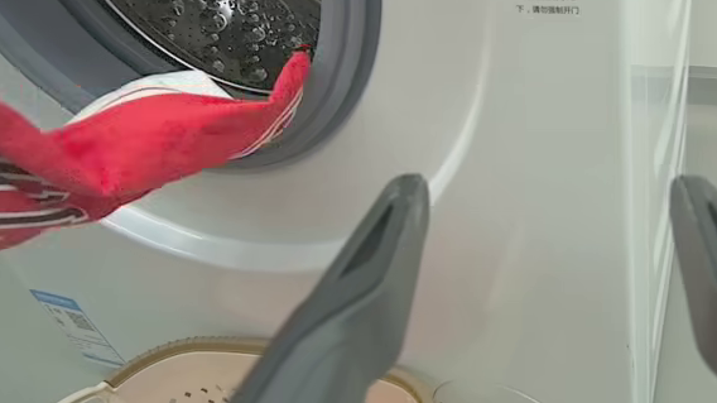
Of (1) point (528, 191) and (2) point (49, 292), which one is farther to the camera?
(2) point (49, 292)

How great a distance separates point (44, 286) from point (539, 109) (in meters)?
0.494

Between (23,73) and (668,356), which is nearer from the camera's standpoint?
(23,73)

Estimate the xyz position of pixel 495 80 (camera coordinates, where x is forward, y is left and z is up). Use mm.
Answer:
(261, -57, 52)

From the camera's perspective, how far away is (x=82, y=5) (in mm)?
463

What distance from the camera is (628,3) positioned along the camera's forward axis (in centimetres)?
21.4

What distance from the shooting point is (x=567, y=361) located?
36.7cm

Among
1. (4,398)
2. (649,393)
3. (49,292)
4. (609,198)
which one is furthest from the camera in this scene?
(4,398)

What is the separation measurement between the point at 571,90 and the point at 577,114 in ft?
0.040

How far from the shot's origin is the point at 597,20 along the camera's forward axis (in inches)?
8.72

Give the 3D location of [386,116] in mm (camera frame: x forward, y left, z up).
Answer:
(327, -14, 44)

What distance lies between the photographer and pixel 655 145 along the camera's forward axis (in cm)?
33.5

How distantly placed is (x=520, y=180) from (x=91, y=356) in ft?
1.693

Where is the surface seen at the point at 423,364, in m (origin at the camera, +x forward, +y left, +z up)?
(0.432, -0.044, -0.108)

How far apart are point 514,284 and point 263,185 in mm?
168

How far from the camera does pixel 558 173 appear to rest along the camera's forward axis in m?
0.279

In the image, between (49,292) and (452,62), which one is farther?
(49,292)

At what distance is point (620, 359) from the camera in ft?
1.132

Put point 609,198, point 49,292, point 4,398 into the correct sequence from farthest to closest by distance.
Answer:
point 4,398
point 49,292
point 609,198

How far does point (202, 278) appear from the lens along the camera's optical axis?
478 millimetres

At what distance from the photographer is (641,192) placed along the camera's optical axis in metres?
0.291

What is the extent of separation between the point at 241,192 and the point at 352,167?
0.093 metres

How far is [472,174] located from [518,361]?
147 millimetres
